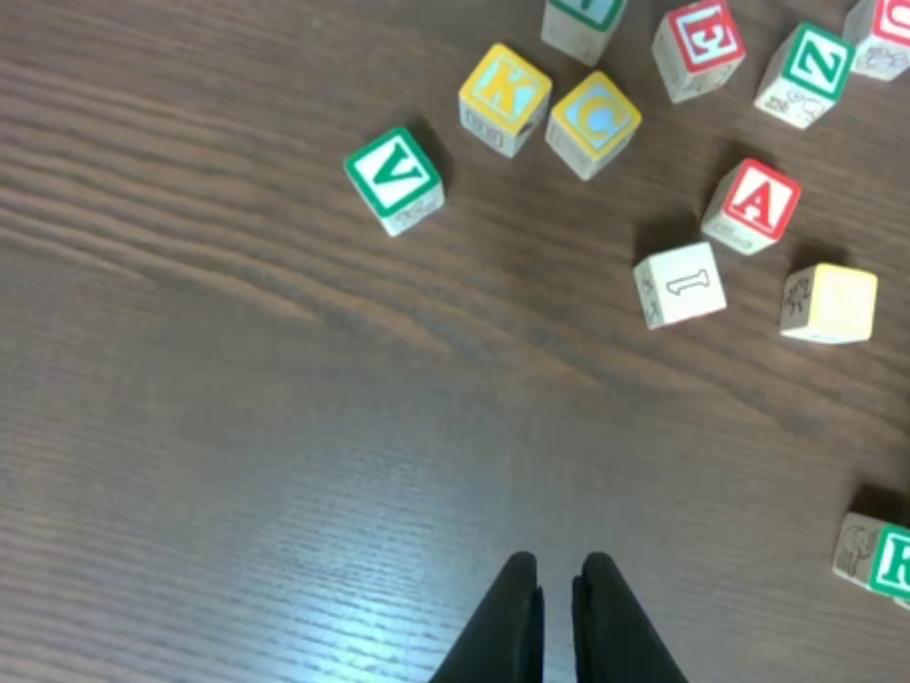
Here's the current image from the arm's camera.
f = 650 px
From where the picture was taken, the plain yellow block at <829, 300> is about 28.7cm away.
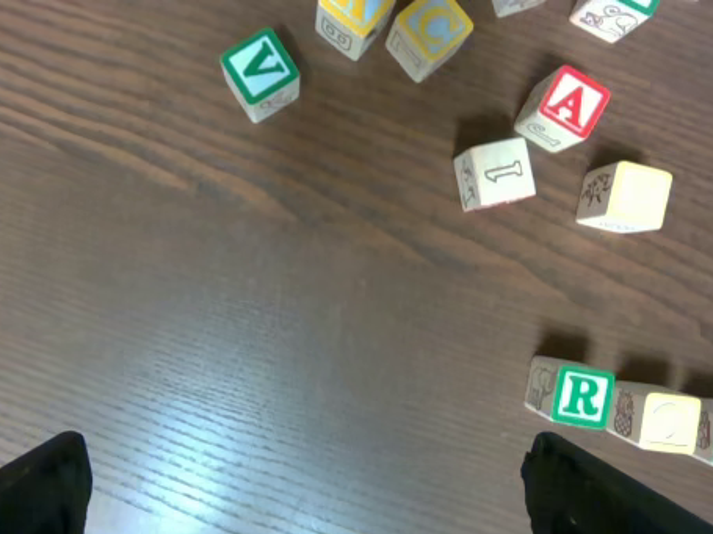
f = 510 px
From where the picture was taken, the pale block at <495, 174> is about 25.5cm away.
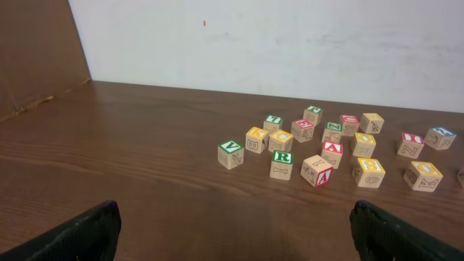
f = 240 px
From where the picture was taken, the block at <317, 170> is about 32.1cm away.
